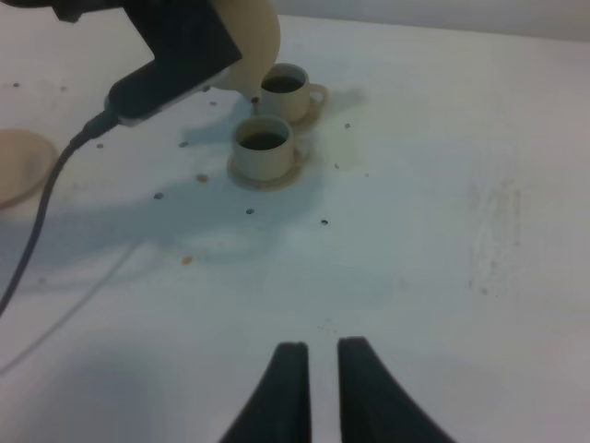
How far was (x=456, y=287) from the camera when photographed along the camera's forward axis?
46.2 centimetres

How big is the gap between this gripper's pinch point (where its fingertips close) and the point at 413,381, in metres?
0.310

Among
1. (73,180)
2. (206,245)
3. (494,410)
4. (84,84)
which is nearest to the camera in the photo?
(494,410)

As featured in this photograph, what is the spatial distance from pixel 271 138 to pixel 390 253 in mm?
164

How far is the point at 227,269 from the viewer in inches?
18.53

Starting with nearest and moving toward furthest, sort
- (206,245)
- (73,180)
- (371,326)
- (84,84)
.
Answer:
(371,326) < (206,245) < (73,180) < (84,84)

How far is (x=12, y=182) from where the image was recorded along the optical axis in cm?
53.1

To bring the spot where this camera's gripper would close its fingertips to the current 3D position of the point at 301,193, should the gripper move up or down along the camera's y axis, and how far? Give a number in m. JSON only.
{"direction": "up", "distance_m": 0.057}

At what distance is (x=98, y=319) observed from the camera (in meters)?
0.439

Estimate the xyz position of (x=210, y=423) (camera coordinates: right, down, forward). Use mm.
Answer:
(-59, 137, 387)

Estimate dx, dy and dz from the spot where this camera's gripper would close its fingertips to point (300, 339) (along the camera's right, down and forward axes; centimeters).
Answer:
(0.1, 5.9, 30.9)

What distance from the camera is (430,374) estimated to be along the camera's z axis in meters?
0.412

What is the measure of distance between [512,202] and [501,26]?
0.346 metres

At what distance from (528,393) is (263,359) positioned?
33.1 centimetres

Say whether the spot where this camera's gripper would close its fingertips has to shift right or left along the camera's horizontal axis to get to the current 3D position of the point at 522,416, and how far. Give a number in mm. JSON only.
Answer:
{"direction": "right", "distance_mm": 39}

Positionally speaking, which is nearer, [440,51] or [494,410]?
[494,410]

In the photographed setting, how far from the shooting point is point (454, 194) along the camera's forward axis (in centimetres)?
53.0

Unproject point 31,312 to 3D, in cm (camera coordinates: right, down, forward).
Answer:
(-20.7, 7.0, 44.3)

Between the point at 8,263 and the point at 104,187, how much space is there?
0.107 meters

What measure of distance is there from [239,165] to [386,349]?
0.220m

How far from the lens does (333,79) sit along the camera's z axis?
0.658 metres

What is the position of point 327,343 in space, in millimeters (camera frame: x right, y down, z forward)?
(23, 92, 426)

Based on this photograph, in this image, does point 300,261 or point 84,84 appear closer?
point 300,261

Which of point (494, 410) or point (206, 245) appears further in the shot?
point (206, 245)

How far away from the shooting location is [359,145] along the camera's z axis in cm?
57.6

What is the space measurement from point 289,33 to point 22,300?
1.545 ft

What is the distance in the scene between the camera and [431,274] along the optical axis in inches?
18.49
